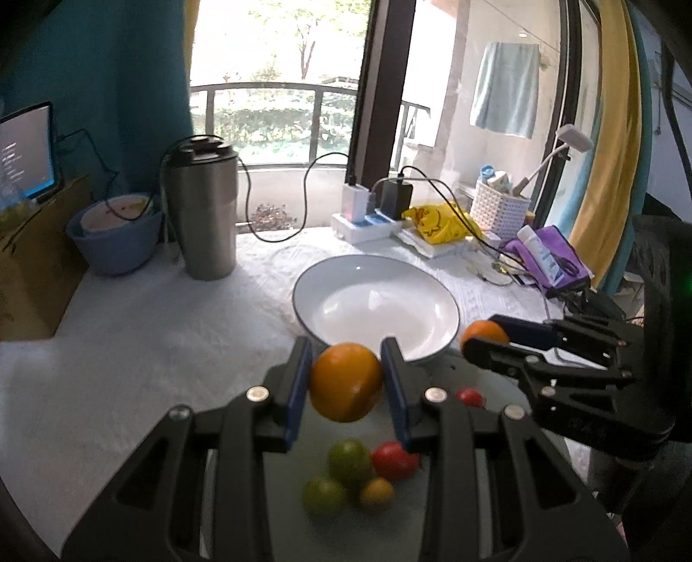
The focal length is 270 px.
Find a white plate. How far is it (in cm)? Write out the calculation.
Location: (446, 320)
Opposite edges: (293, 288), (459, 321)
Apparent size = sqrt((459 - 293)^2 + (321 - 288)^2) = 169 px
Physical size: about 17.7 cm
Depth = focal length * physical size / apparent size = 270 * 17.7 / 169 = 28.3 cm
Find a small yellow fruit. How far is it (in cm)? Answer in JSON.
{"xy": [377, 493], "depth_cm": 12.3}
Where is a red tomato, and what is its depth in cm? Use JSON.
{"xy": [395, 461], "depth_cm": 14.1}
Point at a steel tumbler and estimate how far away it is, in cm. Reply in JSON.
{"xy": [203, 208], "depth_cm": 25.3}
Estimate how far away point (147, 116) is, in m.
0.229
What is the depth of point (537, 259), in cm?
38.1
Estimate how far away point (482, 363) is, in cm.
14.2
